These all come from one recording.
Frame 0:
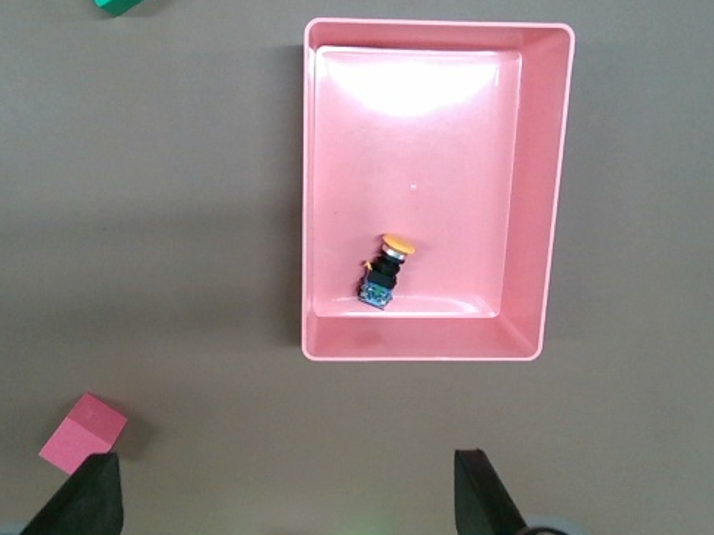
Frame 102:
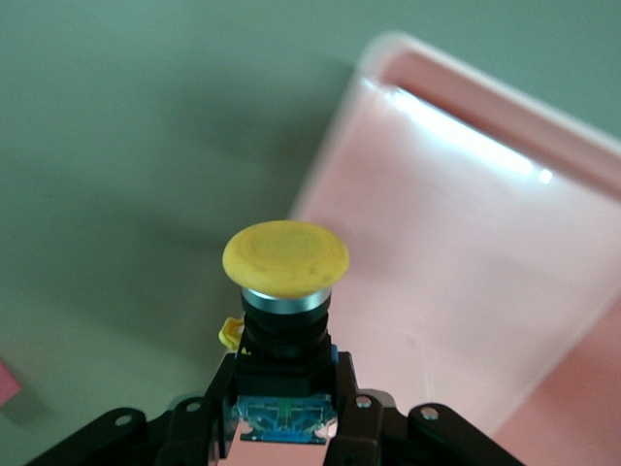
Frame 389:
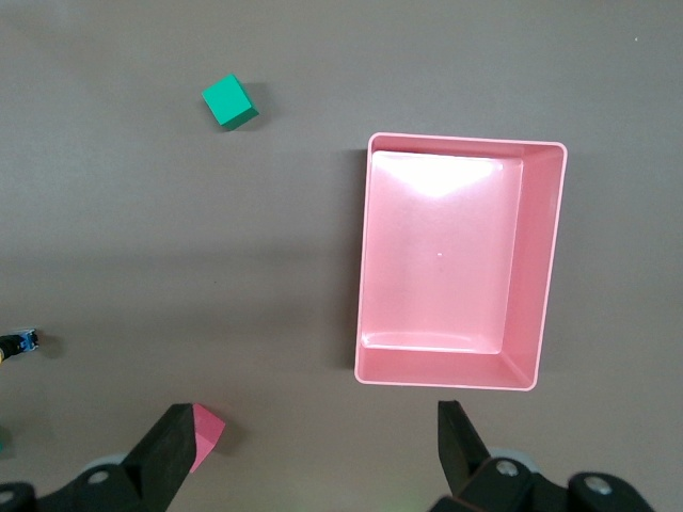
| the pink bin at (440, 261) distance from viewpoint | 61.8 cm. |
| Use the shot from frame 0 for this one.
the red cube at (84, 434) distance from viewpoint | 61.3 cm. |
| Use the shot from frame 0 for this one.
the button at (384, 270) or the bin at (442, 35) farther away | The button. |
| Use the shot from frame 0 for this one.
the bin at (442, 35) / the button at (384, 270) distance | 24.5 cm. |
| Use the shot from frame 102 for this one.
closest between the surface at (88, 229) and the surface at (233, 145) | The surface at (233, 145). |
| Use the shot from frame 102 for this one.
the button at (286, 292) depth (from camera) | 11.4 cm. |
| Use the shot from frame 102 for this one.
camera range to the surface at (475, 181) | 26.7 cm. |
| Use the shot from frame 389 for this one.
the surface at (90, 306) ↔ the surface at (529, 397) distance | 70.6 cm. |
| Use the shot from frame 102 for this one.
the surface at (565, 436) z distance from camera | 26.4 cm. |
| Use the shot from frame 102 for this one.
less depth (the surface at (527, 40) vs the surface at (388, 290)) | The surface at (527, 40). |
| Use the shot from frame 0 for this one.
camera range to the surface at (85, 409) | 63.9 cm. |
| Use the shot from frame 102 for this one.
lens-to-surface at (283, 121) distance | 27.6 cm. |
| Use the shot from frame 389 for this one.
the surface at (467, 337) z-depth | 63.9 cm. |
